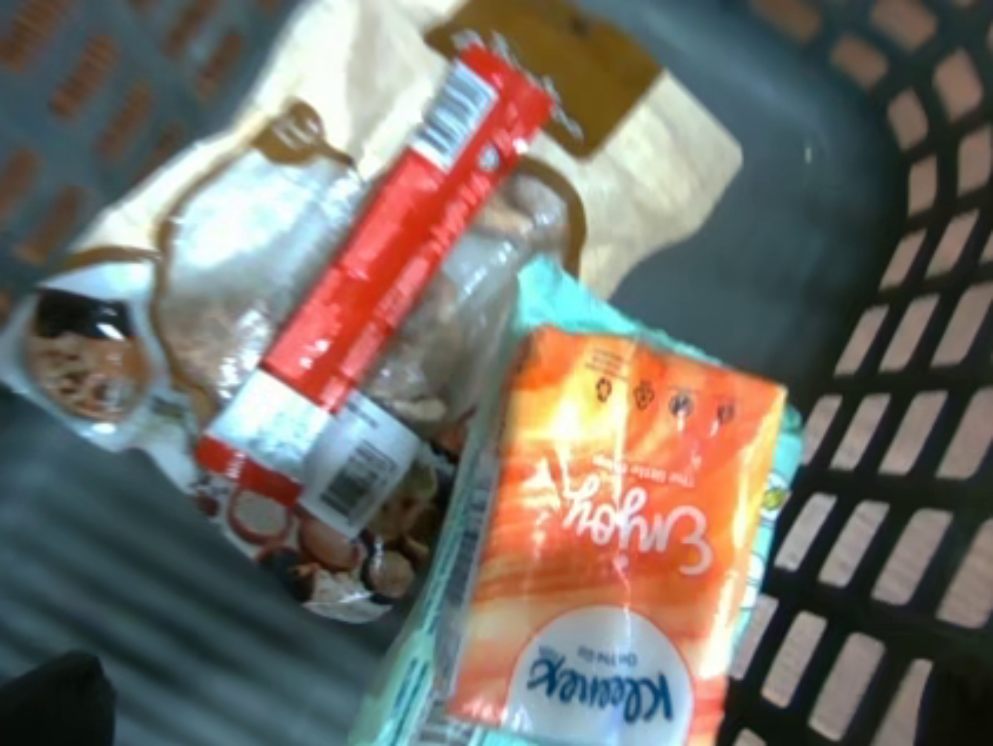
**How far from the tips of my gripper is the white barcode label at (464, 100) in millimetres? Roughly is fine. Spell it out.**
two hundred three millimetres

